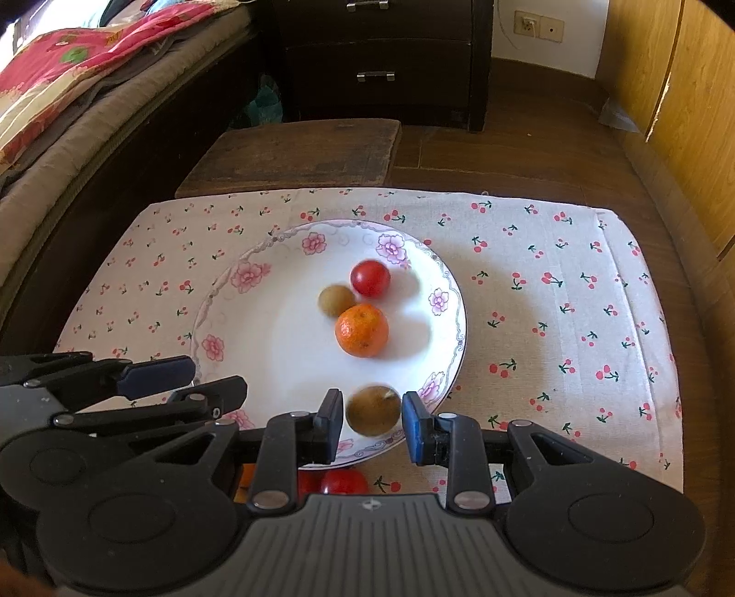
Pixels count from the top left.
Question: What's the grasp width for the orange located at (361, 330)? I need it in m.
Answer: 0.034 m

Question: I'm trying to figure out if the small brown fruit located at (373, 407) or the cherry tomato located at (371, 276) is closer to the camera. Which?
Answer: the small brown fruit

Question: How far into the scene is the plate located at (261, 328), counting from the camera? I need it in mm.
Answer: 245 mm

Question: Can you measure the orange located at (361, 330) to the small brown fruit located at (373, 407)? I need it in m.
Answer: 0.079 m

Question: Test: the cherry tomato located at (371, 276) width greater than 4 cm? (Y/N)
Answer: N

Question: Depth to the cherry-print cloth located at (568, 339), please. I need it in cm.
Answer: 21.8 cm

